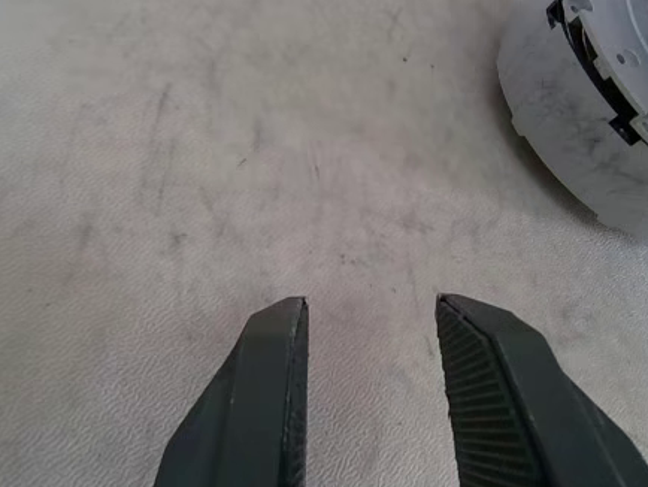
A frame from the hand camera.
Query: Give me the depth of point (26, 11). Answer in a sentence.
Result: The z-distance from the camera to point (26, 11) is 12.6cm.
Query: Let me know the depth of point (160, 44). Answer in a sentence.
Result: In this image, the depth of point (160, 44) is roughly 13.6cm.
Query: Distance of point (381, 371) from the lens? Answer in a sentence.
Result: Along the camera's viewing axis, point (381, 371) is 11.7cm out.
Query: Point (462, 323) and point (114, 130): which is further from the camera? Answer in a sentence.
Result: As for point (462, 323) and point (114, 130), the farther away is point (114, 130).
Query: how far away is point (114, 130) from point (208, 311)
Answer in a sentence.
Result: From point (208, 311) to point (114, 130) it is 4.3cm.
